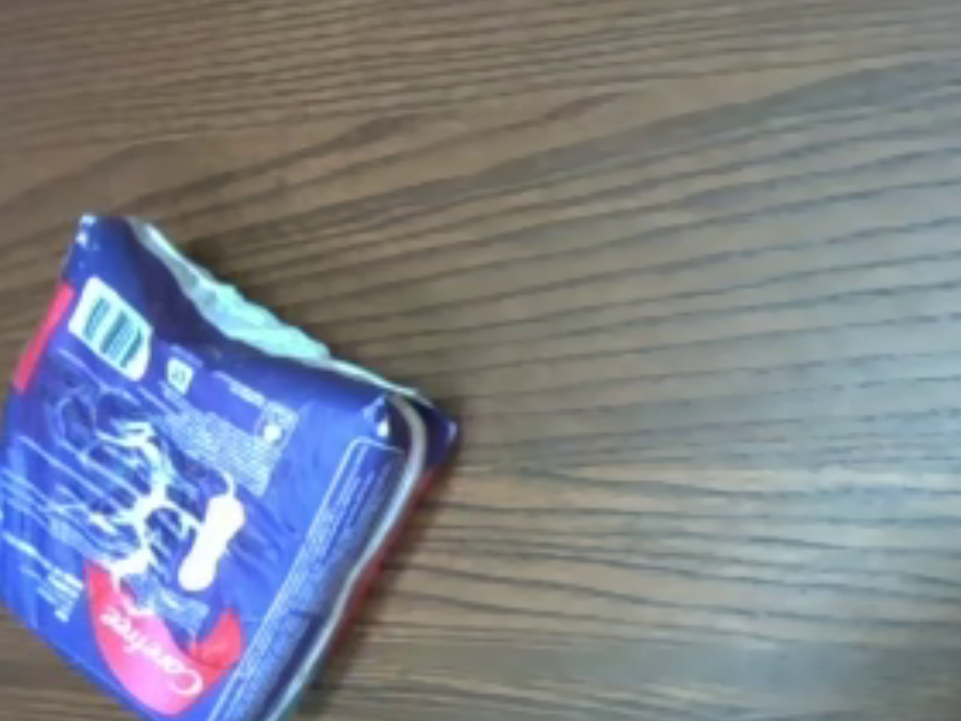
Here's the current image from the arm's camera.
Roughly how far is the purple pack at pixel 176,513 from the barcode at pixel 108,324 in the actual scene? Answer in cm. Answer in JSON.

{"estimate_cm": 6.2}

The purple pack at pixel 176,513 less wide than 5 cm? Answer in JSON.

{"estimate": false}

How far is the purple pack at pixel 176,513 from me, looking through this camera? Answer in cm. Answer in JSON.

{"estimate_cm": 33.3}

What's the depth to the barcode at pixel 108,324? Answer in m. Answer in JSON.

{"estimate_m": 0.337}

